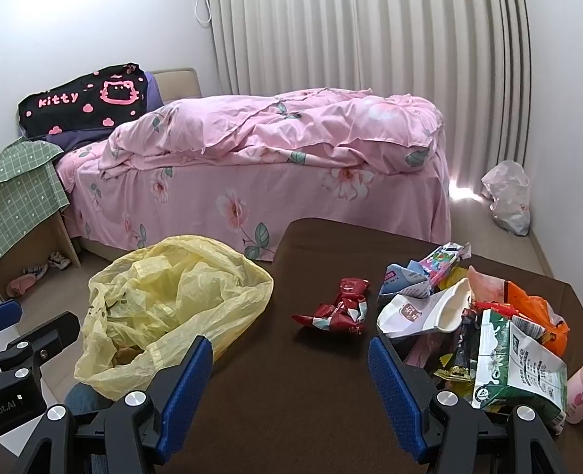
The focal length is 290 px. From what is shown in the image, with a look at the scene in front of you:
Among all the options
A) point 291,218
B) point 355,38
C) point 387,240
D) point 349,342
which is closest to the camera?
point 349,342

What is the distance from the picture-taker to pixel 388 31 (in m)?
1.76

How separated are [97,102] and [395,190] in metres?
1.97

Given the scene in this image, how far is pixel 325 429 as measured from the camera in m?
0.20

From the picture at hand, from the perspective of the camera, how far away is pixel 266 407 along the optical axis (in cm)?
21.2

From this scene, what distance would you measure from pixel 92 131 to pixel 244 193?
1518mm

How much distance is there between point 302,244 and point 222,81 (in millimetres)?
2772

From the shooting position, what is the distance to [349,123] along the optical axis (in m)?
0.56

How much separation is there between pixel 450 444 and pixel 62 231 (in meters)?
1.88

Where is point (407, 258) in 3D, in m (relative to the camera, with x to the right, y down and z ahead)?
(0.174, 0.030, 0.414)

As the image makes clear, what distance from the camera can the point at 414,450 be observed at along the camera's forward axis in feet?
0.19

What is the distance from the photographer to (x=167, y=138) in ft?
2.40

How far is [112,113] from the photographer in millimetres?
1602

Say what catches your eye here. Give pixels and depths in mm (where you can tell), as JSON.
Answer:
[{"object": "dark brown table", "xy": [289, 446], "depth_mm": 182}, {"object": "red wrapper", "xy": [339, 311], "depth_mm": 276}, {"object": "white plastic bag", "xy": [507, 196], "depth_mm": 1396}, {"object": "green-clothed side table", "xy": [13, 200]}]

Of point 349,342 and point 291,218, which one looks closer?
point 349,342

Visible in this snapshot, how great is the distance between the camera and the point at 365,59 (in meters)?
1.96

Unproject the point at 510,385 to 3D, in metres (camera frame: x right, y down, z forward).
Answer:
(0.154, 0.098, 0.140)

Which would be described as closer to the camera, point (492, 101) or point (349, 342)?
point (349, 342)
